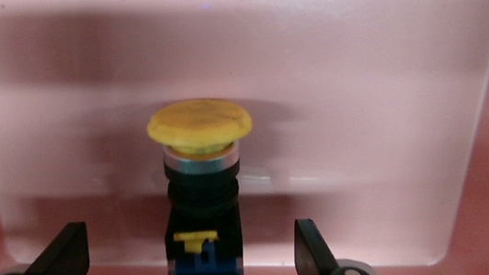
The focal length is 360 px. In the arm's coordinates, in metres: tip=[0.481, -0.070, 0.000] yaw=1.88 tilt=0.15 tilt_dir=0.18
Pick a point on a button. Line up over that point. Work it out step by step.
Button: at (198, 197)
Where the gripper would land: (192, 236)
Error right in the picture ≈ 0.005 m
Error up in the picture ≈ 0.031 m
Picture right, in the arm's axes = (cos(yaw), sin(yaw)) = (cos(1.88), sin(1.88)) = (-0.304, 0.953)
Picture up, in the arm's axes = (-sin(yaw), cos(yaw)) = (-0.953, -0.304)
Move = error right · picture right + error up · picture up = 0.005 · (-0.304, 0.953) + 0.031 · (-0.953, -0.304) = (-0.031, -0.005) m
Goal = tip + move = (0.481, -0.070) + (-0.031, -0.005) = (0.450, -0.075) m
Distance to move = √((-0.031)² + (-0.005)²) = 0.031 m
Lined up to begin with (within 0.02 m)? 0.031 ≥ 0.02, so no
